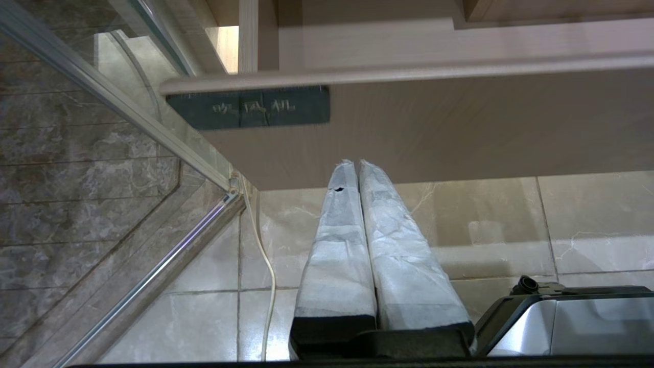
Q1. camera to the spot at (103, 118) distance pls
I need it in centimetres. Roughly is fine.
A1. roughly 64 centimetres

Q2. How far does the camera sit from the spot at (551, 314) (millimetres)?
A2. roughly 358 millimetres

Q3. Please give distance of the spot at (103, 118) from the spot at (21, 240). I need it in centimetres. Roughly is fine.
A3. roughly 25 centimetres

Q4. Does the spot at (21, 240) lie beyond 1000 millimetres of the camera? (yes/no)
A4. no

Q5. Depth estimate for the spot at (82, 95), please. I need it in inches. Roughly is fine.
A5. roughly 25 inches

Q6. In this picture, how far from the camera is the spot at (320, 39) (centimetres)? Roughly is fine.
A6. roughly 41 centimetres

